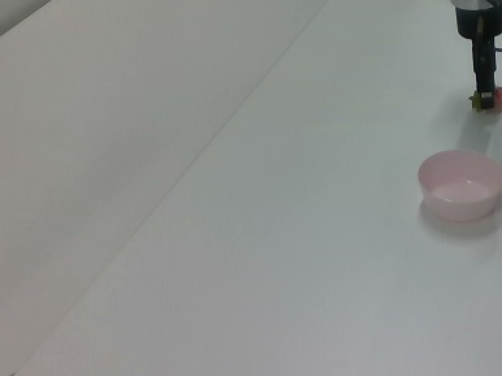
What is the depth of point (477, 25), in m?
1.173
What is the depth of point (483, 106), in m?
1.238
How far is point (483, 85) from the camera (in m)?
1.207
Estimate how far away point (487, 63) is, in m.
1.174
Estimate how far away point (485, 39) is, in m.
1.185
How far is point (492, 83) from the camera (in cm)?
119.1
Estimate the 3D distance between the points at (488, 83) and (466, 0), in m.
0.138
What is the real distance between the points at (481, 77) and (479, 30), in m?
0.070
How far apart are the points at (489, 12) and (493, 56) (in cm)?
7.9
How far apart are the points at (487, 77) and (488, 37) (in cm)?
6.0
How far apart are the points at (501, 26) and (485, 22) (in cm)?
3.0
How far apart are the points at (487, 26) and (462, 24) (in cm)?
3.8
